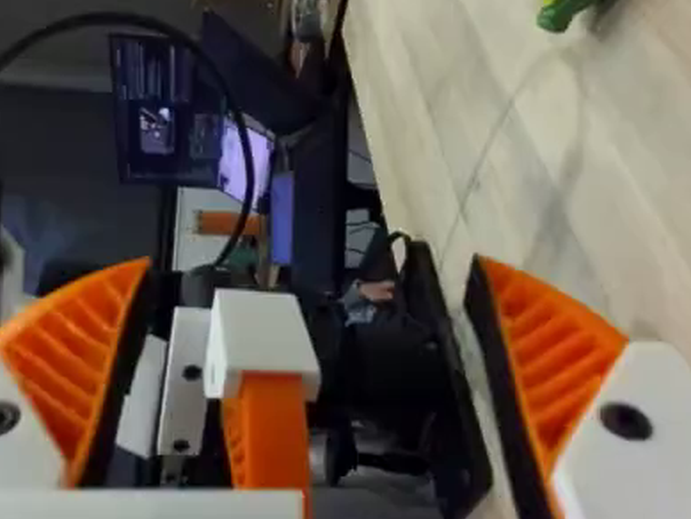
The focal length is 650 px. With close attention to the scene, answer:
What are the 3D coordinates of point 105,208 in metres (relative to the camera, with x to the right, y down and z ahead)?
(-0.930, -0.196, 2.447)

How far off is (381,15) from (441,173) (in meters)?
0.252

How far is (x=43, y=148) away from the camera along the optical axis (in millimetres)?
2505

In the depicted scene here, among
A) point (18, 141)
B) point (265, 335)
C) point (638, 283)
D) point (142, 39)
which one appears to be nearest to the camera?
point (265, 335)

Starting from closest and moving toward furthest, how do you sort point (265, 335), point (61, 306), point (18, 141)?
point (61, 306), point (265, 335), point (18, 141)

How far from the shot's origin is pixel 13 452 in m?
0.101

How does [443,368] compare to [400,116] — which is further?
[400,116]

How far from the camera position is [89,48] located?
255.0cm

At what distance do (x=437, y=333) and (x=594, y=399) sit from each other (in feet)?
1.098

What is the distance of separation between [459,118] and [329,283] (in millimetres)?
383

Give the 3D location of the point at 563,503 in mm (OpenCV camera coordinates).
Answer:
(33, 37, 104)

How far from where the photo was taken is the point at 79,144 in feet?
8.392

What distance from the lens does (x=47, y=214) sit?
2371 millimetres

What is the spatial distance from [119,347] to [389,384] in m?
0.308

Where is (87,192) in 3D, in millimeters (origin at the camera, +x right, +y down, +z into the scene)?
(-1006, -260, 2459)

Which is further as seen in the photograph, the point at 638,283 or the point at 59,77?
the point at 59,77

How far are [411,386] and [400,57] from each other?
1.021 feet

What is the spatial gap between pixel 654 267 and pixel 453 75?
250mm

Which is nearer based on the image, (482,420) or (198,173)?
(482,420)

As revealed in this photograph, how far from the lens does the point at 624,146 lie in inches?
11.58

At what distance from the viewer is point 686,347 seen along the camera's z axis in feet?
0.840

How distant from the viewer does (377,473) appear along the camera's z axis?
2.140ft

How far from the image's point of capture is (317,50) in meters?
1.279
